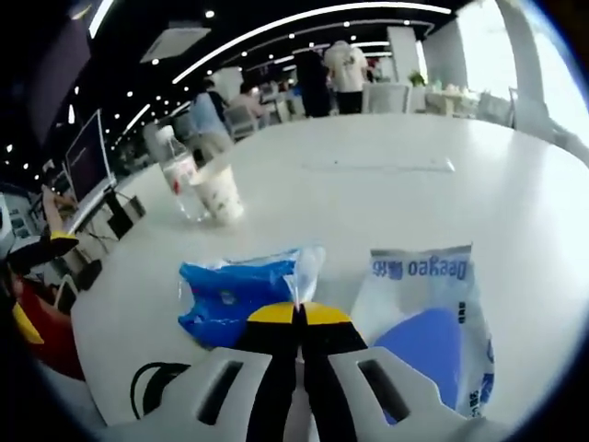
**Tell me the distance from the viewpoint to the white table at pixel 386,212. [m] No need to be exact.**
Maybe 0.23 metres.

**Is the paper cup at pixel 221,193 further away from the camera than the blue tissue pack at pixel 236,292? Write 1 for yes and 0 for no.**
1

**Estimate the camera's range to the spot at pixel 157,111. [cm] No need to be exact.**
Looks like 383 centimetres.

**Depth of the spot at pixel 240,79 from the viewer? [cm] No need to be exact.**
The camera is 426 centimetres from the spot at pixel 240,79.

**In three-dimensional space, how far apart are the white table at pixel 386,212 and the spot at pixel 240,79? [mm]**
Looks like 5803 millimetres.

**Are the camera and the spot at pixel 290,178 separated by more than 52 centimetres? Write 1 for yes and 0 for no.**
0

